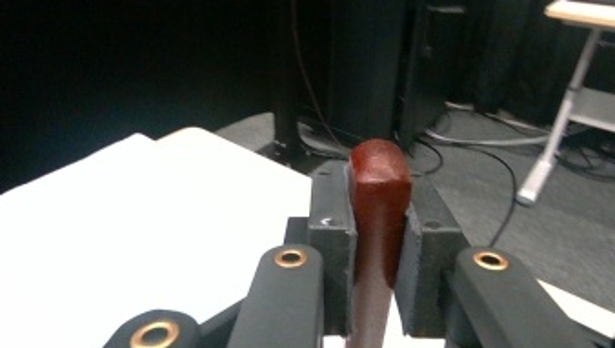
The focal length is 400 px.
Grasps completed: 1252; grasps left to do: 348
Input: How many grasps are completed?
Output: 1252 grasps are completed.
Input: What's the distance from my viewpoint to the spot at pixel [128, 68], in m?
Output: 1.1 metres
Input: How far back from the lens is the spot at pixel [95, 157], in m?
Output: 0.6 metres
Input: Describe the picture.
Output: A dark gripper holds a smooth reddish-brown object near a white surface, with a grey floor and loose cables behind.
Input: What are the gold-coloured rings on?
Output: The gripper's dark linkages.
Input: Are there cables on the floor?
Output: Yes, there are several.
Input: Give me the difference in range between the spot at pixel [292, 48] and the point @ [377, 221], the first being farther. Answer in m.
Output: 1.4 metres
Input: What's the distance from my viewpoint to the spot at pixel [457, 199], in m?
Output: 1.6 metres
